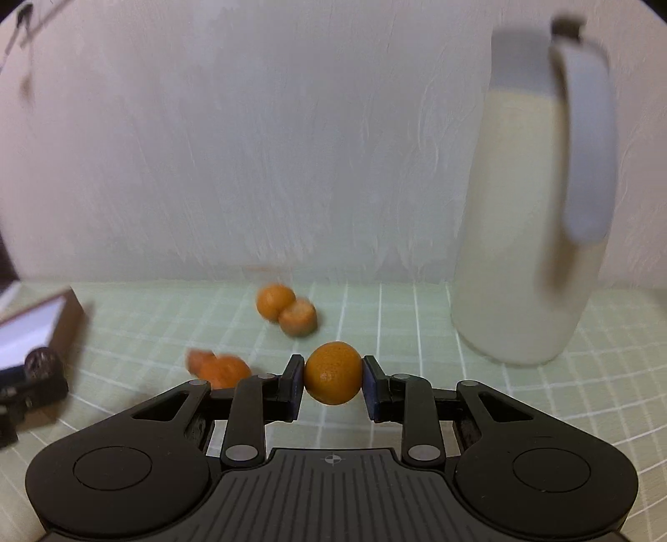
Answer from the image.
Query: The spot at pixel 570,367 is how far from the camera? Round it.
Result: 8 inches
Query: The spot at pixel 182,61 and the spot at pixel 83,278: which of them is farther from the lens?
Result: The spot at pixel 83,278
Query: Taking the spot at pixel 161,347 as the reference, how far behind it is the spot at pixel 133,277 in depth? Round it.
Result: 5 inches
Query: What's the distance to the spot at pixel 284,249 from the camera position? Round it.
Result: 14 inches
